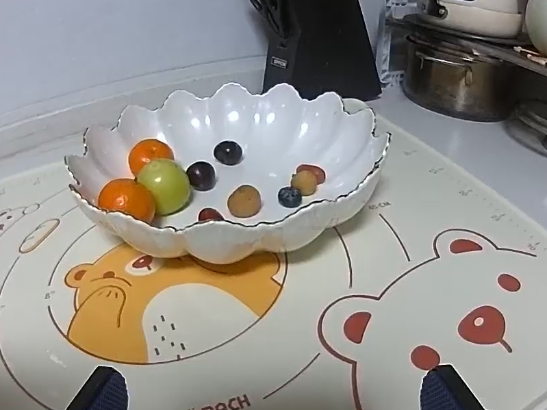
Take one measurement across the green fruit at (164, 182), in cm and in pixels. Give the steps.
Physical size ≈ 4.9 cm
Opposite edges: (151, 161), (180, 208)
Size in pixels = sqrt((180 - 151)^2 + (208 - 161)^2) = 55 px
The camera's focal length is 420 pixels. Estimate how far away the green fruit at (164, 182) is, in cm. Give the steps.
Depth = focal length * physical size / size in pixels = 420 * 4.9 / 55 = 37.4 cm
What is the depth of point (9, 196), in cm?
43.7
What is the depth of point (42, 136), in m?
0.54
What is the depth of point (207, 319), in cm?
28.6
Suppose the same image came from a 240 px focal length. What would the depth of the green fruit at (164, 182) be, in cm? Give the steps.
Depth = focal length * physical size / size in pixels = 240 * 4.9 / 55 = 21.4 cm
